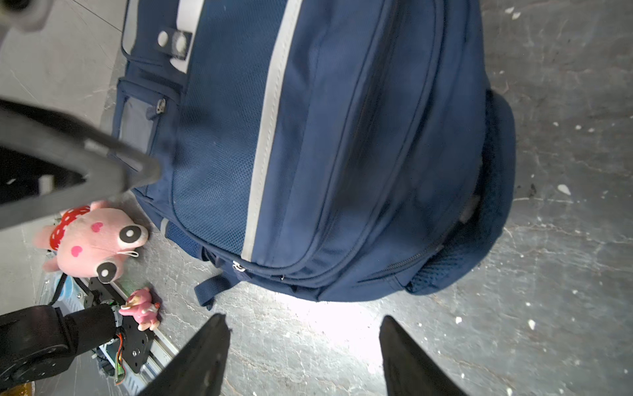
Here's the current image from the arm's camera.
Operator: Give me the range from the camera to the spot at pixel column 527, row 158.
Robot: ~0.187 meters
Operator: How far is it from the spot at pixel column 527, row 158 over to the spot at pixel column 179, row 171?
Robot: ~0.292 meters
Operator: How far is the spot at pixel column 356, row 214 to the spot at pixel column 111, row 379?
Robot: ~0.555 meters
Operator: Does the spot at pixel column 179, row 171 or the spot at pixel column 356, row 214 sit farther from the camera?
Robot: the spot at pixel column 179, row 171
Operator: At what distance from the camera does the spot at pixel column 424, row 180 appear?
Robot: ~0.146 meters
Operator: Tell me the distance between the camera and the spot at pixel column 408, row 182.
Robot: ~0.144 meters
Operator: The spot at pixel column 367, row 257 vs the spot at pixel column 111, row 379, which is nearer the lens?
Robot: the spot at pixel column 367, row 257
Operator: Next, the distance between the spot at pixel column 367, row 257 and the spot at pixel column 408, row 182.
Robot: ~0.056 meters
